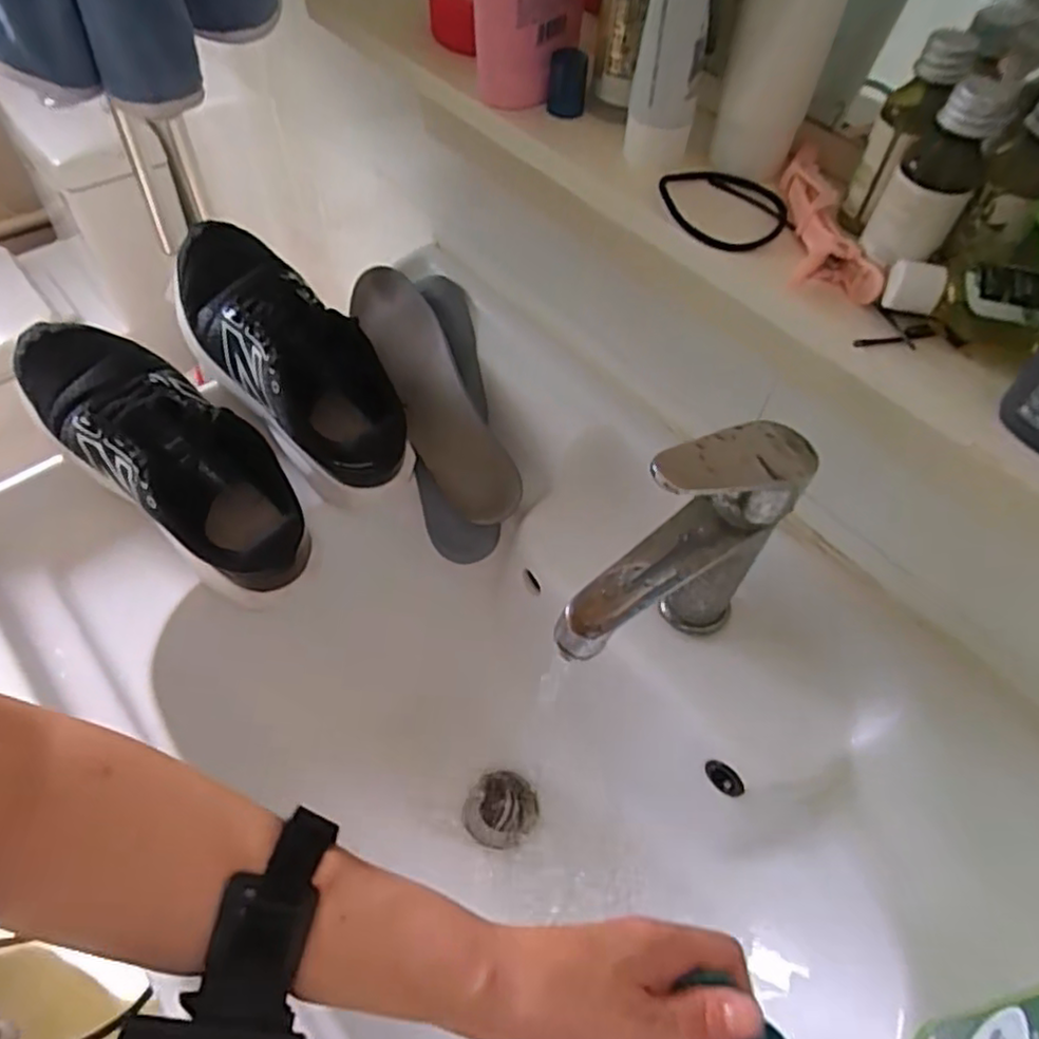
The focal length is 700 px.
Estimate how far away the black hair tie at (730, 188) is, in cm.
32.7
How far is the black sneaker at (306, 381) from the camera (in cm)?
56.2
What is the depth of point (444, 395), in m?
0.602
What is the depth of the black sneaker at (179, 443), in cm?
51.5
